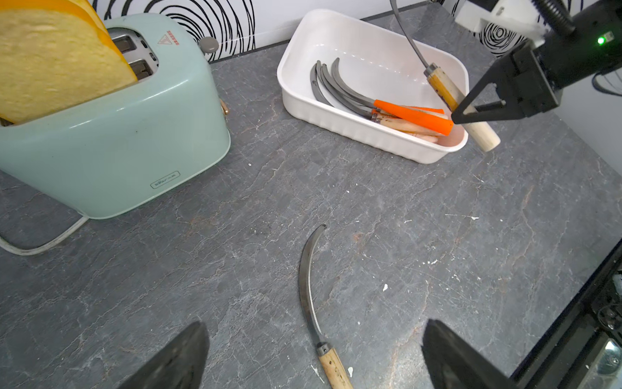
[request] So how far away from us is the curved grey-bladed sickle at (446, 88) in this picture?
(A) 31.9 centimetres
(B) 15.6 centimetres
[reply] A
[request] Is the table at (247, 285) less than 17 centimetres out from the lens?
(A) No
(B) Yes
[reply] A
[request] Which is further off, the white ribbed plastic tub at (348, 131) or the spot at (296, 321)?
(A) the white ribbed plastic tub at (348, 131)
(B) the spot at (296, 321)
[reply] A
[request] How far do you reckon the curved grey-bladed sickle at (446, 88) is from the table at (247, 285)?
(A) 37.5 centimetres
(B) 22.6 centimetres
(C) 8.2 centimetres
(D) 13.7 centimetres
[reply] A
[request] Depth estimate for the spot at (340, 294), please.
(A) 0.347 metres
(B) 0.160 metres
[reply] A
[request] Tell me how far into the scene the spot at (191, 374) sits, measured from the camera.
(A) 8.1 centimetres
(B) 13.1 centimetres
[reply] A
